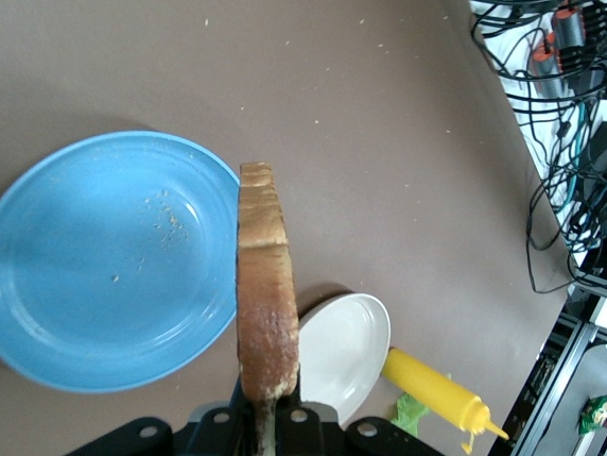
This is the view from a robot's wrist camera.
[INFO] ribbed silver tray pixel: Not in the image.
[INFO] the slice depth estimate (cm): 12.4
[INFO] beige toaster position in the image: Not in the image.
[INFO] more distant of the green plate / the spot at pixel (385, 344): Not found.
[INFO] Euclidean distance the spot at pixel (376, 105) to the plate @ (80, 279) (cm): 33.3
